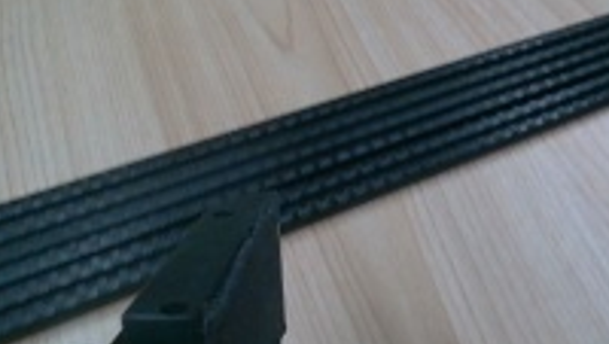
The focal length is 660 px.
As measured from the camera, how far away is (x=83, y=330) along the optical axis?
0.160 meters

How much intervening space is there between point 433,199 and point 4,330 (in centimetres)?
10.3

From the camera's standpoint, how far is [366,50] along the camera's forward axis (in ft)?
0.653

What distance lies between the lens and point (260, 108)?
19.1cm

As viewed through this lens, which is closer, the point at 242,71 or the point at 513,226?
the point at 513,226

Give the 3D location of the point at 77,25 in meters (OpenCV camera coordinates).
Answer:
(-0.070, -0.046, 0.222)

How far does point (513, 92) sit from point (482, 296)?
62mm

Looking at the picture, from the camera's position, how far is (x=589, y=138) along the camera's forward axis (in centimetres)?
16.9

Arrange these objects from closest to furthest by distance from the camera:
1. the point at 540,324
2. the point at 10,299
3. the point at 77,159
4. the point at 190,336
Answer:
1. the point at 190,336
2. the point at 540,324
3. the point at 10,299
4. the point at 77,159

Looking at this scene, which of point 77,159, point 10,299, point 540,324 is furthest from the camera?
point 77,159

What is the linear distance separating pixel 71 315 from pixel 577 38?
154 mm

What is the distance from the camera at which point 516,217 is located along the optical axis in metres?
0.159

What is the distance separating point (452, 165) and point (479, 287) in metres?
0.035

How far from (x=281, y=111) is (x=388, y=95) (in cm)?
3.0

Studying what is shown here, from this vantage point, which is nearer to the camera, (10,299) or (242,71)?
(10,299)

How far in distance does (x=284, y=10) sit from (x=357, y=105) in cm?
5.0

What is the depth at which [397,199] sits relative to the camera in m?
0.167

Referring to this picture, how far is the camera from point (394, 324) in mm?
148

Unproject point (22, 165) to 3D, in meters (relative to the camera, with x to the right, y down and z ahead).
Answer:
(-0.074, -0.001, 0.191)

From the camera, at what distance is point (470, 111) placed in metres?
0.176

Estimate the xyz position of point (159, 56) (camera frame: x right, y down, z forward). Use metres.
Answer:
(-0.042, -0.035, 0.209)

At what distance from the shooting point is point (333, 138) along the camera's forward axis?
6.97 inches

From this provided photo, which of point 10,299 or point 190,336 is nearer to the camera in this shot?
point 190,336
